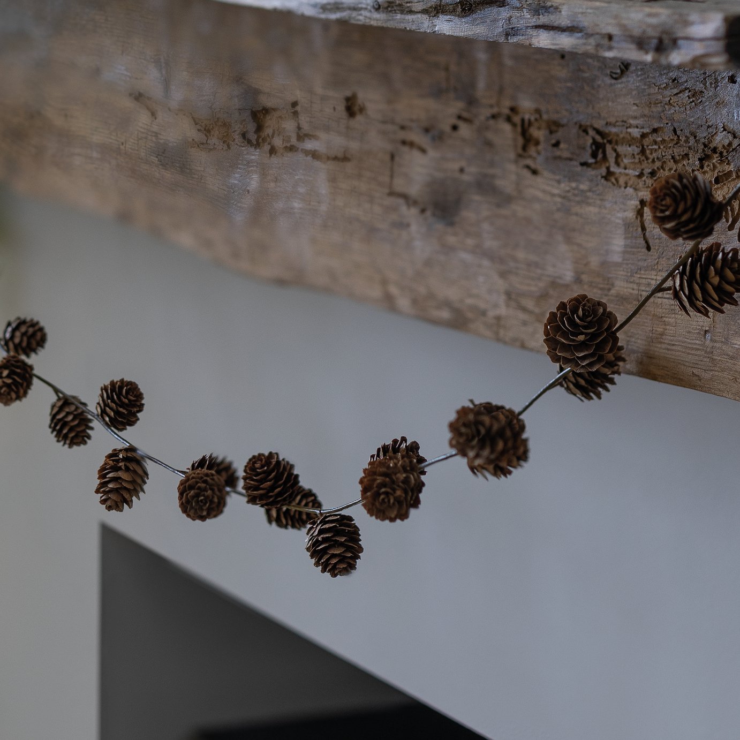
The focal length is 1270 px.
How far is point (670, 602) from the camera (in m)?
0.609
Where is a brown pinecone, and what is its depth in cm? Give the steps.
Position in the image: (489, 438)
Edges: (456, 414), (525, 462)
Size in the image = sqrt((525 - 456)^2 + (462 - 414)^2) = 84 px
Actual size: about 2.9 cm
Distance = focal length * actual size / size in the image = 1270 * 2.9 / 84 = 43.8 cm
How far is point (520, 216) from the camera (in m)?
0.613
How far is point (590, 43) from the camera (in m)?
0.473
